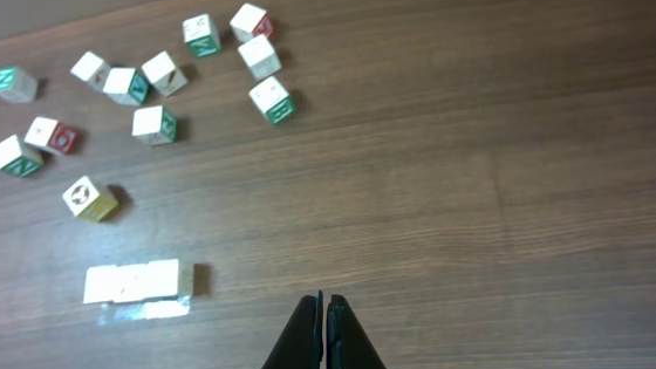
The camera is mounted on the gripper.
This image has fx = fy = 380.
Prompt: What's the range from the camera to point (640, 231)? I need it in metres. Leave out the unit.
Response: 0.310

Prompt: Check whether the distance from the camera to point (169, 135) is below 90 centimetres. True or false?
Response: true

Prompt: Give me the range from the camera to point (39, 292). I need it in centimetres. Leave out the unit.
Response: 37.3

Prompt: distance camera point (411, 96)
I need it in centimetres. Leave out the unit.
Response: 38.0

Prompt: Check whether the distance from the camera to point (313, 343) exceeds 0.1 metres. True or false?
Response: false

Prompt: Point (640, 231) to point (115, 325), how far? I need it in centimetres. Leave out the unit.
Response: 46.2

